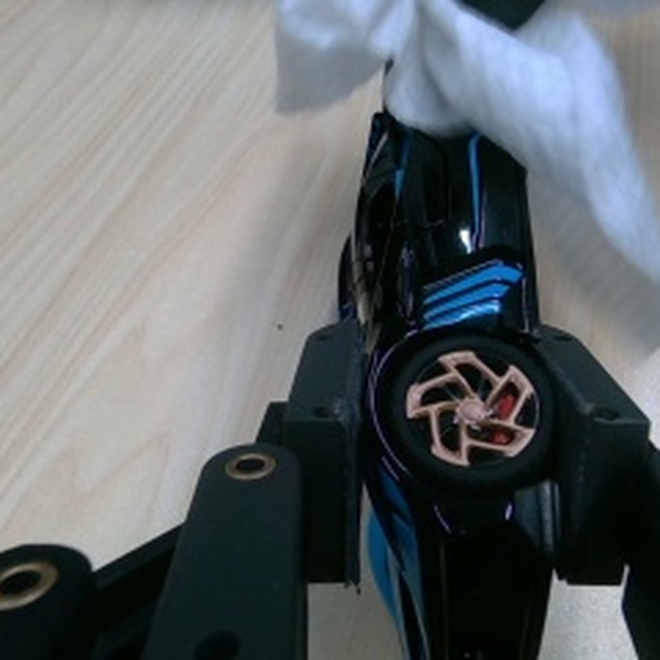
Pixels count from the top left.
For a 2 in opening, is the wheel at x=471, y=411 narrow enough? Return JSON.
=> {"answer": true}
